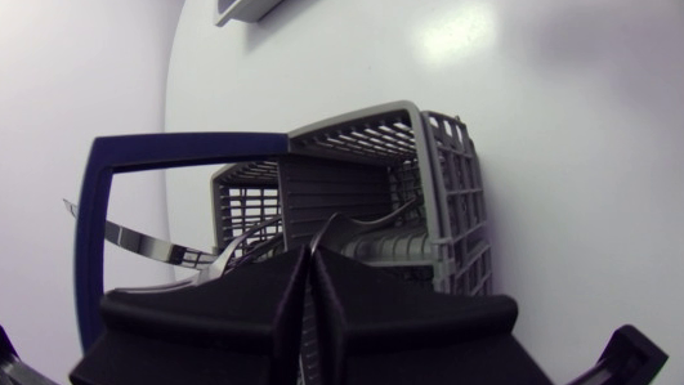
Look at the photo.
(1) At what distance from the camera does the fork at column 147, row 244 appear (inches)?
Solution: I'd say 5.3 in.
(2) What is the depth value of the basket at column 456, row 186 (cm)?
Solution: It's about 11.3 cm away.
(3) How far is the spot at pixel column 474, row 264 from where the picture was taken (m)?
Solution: It's about 0.127 m away.
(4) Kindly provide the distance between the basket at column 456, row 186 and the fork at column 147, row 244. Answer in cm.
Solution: Just about 15.9 cm.
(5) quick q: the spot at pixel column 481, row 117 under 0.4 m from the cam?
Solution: yes
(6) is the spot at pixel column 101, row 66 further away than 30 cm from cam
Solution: yes
